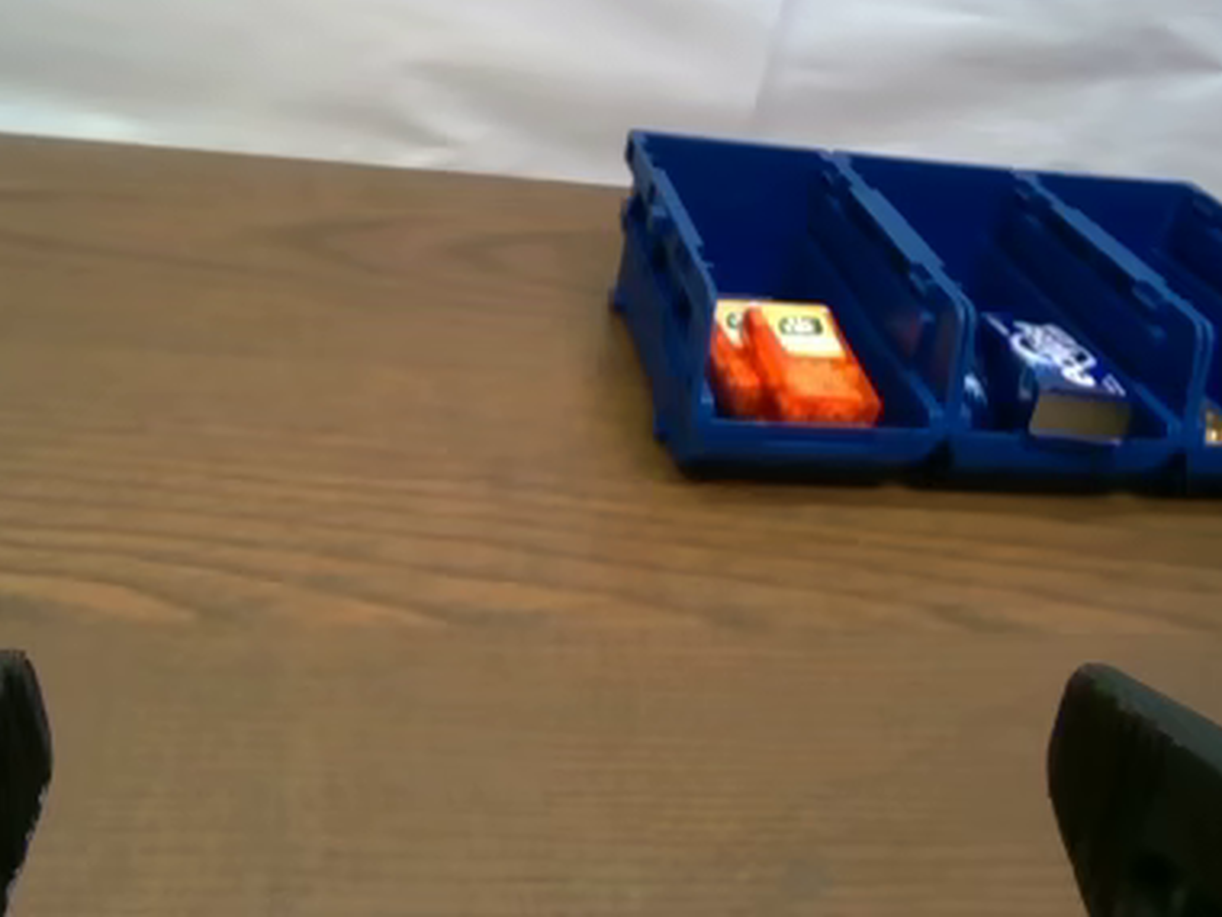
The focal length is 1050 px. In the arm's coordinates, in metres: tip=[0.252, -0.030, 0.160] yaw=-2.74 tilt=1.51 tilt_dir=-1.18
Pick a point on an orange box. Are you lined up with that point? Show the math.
Orange box: at (818, 387)
Going straight down, the gripper lands: below the image
Error right in the image ≈ 0.109 m
Error up in the image ≈ 0.264 m
Image right, in the arm's axes = (cos(yaw), sin(yaw)) = (cos(-2.74), sin(-2.74)) = (-0.920, -0.391)
Image up, in the arm's axes = (-sin(yaw), cos(yaw)) = (0.391, -0.920)
Move = error right * image right + error up * image up = 0.109 * (-0.920, -0.391) + 0.264 * (0.391, -0.920) = (0.003, -0.285) m
New position = tip + move = (0.252, -0.030) + (0.003, -0.285) = (0.255, -0.315) m
Length of the move = sqrt(0.003^2 + (-0.285)^2) = 0.285 m
Lined up (within 0.02 m)? 0.285 >= 0.02, so no
